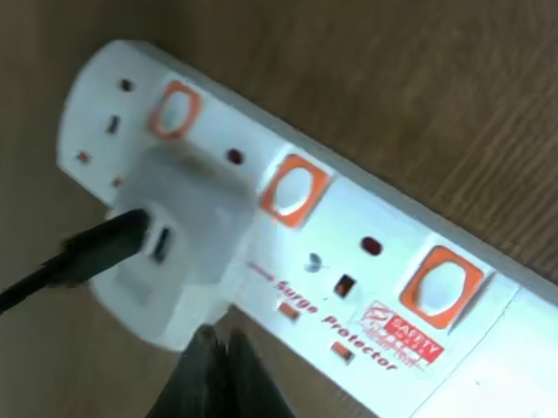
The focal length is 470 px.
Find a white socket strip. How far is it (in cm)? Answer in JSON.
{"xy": [445, 335], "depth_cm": 14.1}
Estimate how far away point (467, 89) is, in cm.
14.9
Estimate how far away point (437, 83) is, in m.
0.153
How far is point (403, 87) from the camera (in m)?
0.159
